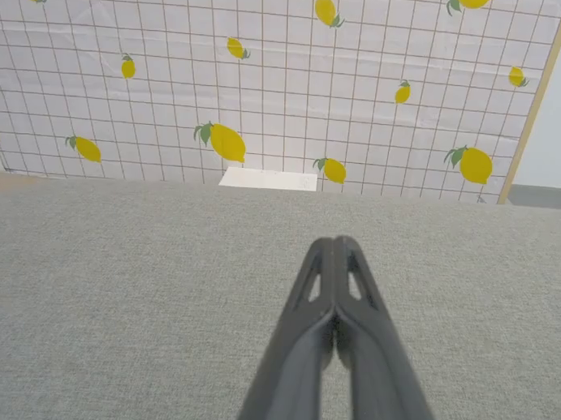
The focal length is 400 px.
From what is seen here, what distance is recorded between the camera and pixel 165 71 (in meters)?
0.88

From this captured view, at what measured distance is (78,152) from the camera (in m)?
1.01

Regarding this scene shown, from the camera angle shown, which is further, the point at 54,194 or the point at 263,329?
the point at 54,194

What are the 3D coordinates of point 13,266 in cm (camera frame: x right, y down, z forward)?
(-20.9, 4.4, 32.4)

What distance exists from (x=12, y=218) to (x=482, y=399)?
16.66 inches

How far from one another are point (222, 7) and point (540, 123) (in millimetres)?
848

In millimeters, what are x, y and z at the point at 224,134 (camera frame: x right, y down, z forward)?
(-128, -177, 936)

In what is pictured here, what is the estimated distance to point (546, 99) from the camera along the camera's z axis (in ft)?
3.16

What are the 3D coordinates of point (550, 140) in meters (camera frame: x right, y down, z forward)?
(0.742, -0.194, 1.022)

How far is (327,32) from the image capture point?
796 mm

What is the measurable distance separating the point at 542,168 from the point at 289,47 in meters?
0.80

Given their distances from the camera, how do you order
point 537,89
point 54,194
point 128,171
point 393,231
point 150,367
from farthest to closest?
point 128,171
point 537,89
point 54,194
point 393,231
point 150,367

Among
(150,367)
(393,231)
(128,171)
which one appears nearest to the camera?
(150,367)

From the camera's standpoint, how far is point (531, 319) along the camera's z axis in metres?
0.27

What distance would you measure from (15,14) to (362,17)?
701 mm

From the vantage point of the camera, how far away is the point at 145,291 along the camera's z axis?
0.29m

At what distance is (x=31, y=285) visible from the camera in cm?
30.4

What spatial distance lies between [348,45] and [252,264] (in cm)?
63.7

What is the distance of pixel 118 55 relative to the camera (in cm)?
86.8

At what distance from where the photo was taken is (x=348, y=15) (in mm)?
776

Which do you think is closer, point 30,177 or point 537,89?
point 537,89

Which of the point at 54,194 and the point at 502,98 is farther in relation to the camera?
the point at 502,98

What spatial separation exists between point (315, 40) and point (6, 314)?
720 mm
